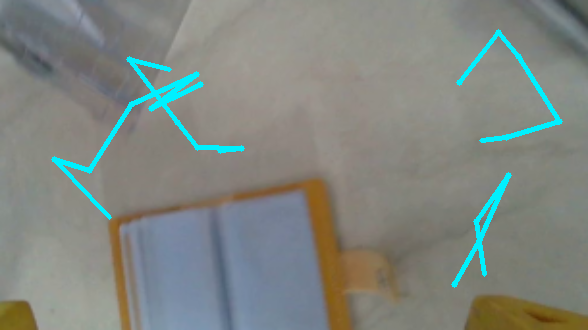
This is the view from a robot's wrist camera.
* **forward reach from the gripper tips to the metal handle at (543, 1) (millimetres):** 144
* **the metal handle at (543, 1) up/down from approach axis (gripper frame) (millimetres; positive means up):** +43
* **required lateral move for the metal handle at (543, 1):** right
